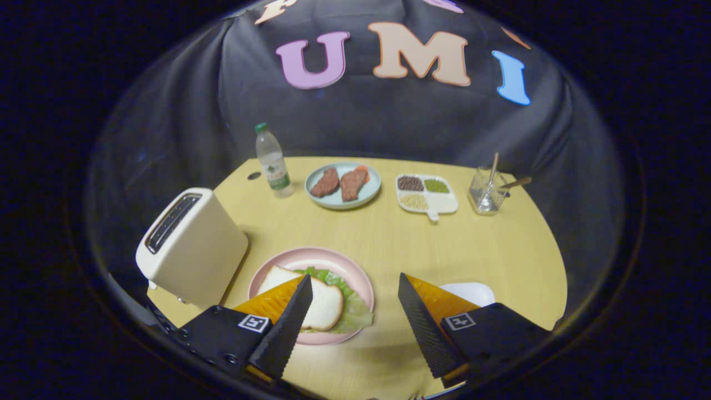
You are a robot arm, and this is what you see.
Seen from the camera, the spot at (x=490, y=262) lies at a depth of 30cm.
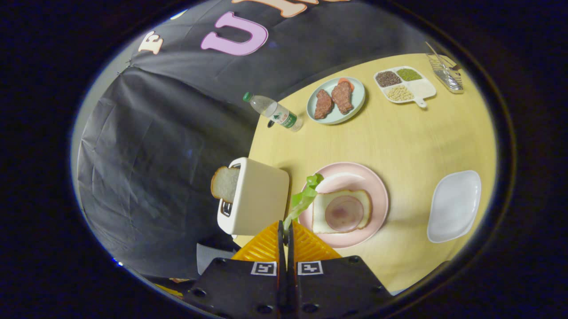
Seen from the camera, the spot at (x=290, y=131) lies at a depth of 54cm.
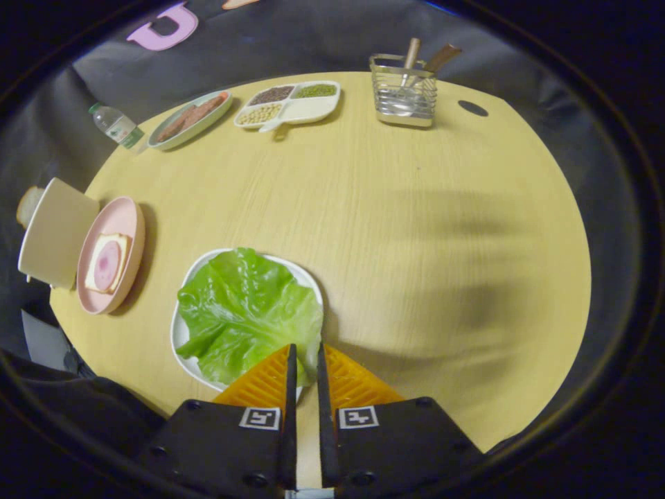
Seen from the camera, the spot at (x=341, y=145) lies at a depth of 25cm.
